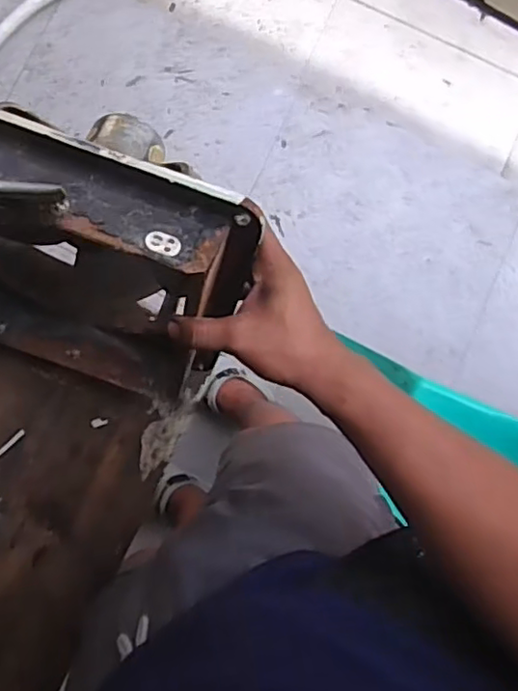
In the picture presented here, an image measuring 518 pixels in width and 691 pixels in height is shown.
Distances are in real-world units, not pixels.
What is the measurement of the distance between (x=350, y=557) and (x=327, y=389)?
0.547 ft

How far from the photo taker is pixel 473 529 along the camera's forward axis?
1.400 feet

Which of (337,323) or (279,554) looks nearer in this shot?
(279,554)

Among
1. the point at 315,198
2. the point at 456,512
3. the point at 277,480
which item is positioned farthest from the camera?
the point at 315,198

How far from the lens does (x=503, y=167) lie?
68.94 inches

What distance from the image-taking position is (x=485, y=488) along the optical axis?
42.9 cm

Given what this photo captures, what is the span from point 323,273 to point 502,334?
448 millimetres

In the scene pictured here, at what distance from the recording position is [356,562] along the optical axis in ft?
1.76

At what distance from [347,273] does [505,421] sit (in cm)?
56.1

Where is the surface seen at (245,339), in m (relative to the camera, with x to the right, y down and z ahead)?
(-0.012, -0.010, 0.451)

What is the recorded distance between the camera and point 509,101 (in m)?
1.71

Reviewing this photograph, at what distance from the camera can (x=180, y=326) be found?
471 mm

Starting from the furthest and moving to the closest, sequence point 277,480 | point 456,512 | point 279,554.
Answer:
point 277,480 > point 279,554 > point 456,512

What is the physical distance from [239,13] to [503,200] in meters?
0.84

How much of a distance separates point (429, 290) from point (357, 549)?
106.6cm

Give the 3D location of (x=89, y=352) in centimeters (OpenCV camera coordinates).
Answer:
(-18.2, 0.2, 64.7)

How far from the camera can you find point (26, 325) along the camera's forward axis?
643 millimetres

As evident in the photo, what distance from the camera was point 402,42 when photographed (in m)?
1.65

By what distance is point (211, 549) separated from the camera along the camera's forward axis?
22.64 inches

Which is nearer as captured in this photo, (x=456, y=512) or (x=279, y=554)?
(x=456, y=512)

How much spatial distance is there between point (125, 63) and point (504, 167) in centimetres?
112.2

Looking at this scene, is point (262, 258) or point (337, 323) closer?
point (262, 258)

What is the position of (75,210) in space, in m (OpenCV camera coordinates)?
(-0.127, -0.095, 0.401)
